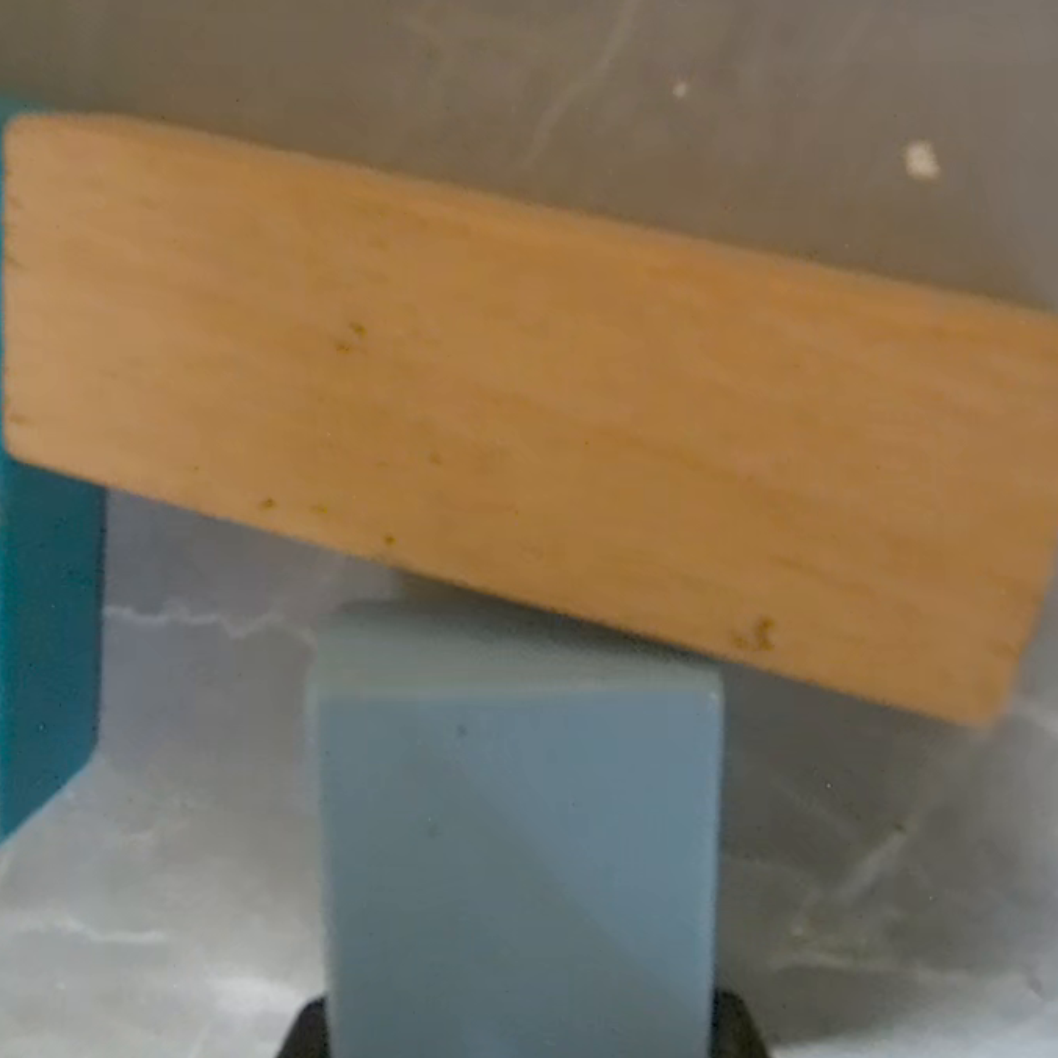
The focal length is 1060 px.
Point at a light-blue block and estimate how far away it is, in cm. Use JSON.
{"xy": [578, 975], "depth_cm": 7.8}
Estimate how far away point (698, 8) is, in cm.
7.6
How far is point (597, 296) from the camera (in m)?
0.069
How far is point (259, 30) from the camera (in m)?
0.083
